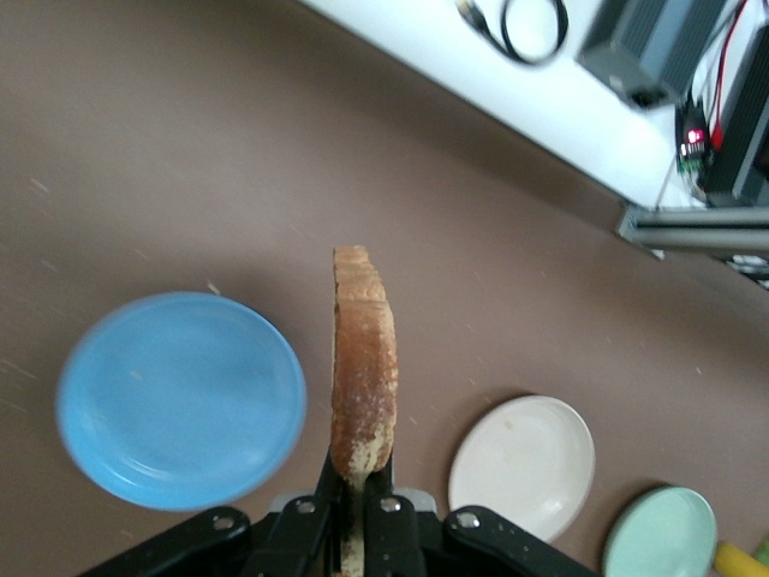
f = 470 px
> In this picture, how far from the camera is the blue plate at (180,405)? I need it in inches. Just the number.
16.9
> Quick check: width of the blue plate at (180,405)? I need it in inches. Just the number.
7.8
